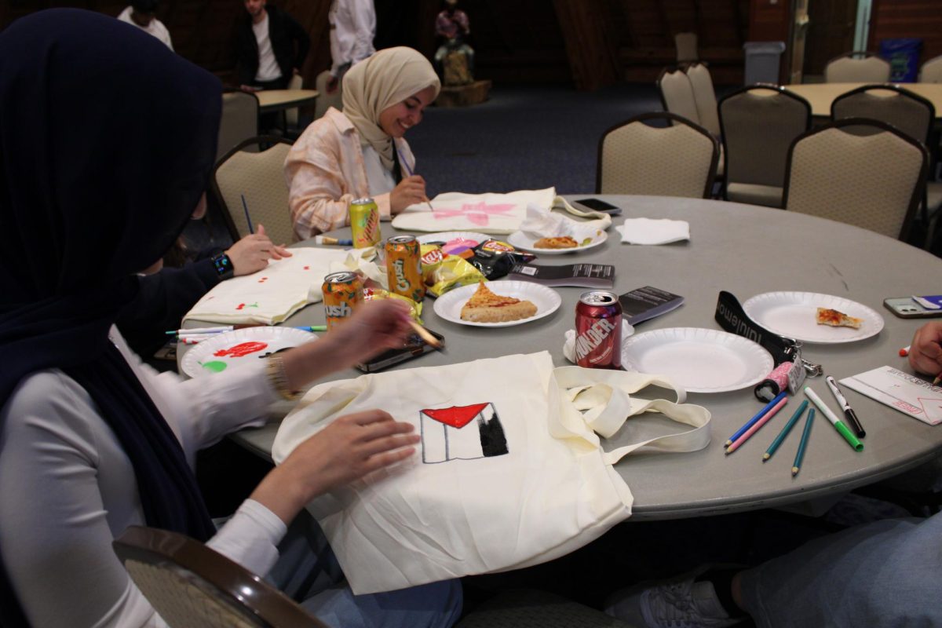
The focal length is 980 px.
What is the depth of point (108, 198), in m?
1.104
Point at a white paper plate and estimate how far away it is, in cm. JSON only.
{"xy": [697, 359], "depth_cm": 144.9}
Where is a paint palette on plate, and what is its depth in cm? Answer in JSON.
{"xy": [240, 348], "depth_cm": 156.9}
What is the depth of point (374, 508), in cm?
119.2
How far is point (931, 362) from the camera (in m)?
1.348
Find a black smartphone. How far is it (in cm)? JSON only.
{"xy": [401, 353], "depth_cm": 149.3}
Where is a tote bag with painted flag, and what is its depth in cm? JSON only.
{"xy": [483, 464], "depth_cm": 121.1}
